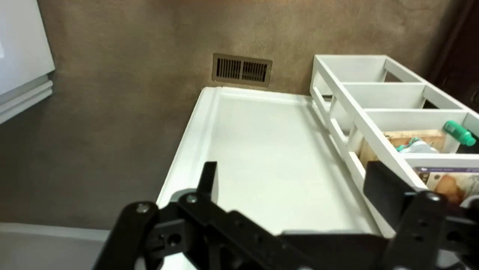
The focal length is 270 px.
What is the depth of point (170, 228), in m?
0.11
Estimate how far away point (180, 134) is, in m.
1.54
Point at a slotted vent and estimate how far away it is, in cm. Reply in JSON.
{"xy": [237, 69], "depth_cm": 134.6}
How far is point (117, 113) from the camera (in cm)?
147.7
